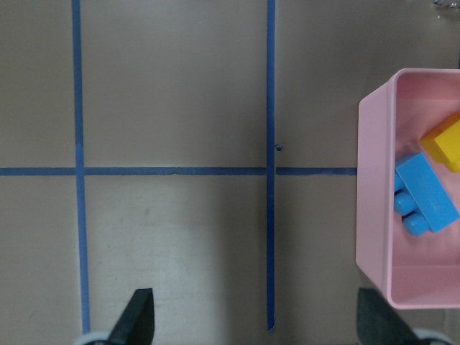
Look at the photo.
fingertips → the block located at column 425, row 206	35.1 cm
